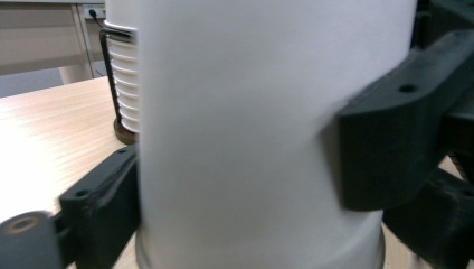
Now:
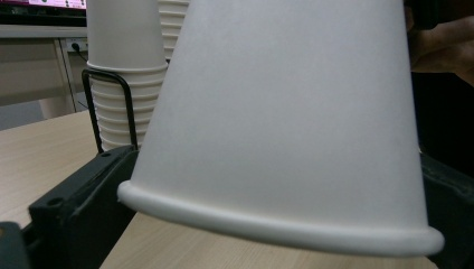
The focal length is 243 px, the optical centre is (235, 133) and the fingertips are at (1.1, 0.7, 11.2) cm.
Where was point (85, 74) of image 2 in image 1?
[103, 34]
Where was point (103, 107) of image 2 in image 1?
[121, 70]
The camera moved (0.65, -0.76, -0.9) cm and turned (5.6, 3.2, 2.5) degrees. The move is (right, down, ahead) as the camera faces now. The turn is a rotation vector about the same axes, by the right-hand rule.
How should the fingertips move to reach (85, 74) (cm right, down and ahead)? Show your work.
In image 1: (103, 34)
Lens distortion: small
Without the rotation = (103, 34) rotated by (-5.6, -3.2, -2.5) degrees = (86, 64)
Parallax in y = 64 - 74 = -10 px
Pixels from centre = 64 - 133 = -69 px
Depth = (focal length * move down - pixels from centre * move ahead) / parallax = (243 * (-0.76) - (-69) * (-0.9)) / (-10) = (-184.68 - 62.1) / (-10) = -246.78 / (-10) = 24.7 cm
Right of the camera: about -15.4 cm
Down from the camera: about -6.1 cm
From the fingertips = (right, down, depth) - fingertips = (-15.4, -6.1, 24.7) - (1.1, 0.7, 11.2) = (-16.5, -6.8, 13.5) cm
Between the fingers? no
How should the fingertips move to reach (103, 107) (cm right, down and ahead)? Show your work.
In image 1: (121, 70)
Lens distortion: small
Without the rotation = (121, 70) rotated by (-5.6, -3.2, -2.5) degrees = (104, 99)
Parallax in y = 99 - 107 = -8 px, too small to triangulate
Depth: about 25.0 cm
Right of the camera = (x - centre x) * depth / focal length = (103 - 235) * 25.0 / 243 = -13.6 cm
Down from the camera = (y - centre y) * depth / focal length = (107 - 133) * 25.0 / 243 = -2.7 cm
From the fingertips = (right, down, depth) - fingertips = (-13.6, -2.7, 25.0) - (1.1, 0.7, 11.2) = (-14.7, -3.4, 13.8) cm
Between the fingers? no
